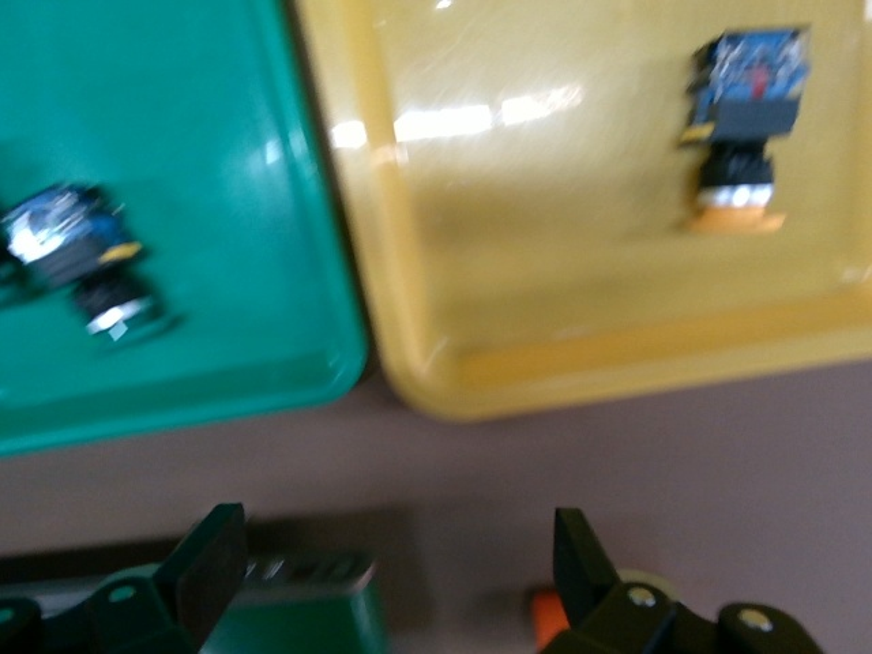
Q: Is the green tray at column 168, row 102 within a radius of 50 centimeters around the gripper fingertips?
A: Yes
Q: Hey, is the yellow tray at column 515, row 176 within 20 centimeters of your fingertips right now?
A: Yes
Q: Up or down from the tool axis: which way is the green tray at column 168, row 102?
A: Up
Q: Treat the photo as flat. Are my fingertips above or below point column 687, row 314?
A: Below
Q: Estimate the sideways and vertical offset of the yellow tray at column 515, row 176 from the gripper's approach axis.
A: Right 4.8 centimeters / up 12.1 centimeters
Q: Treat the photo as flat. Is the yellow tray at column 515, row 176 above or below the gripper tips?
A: Above
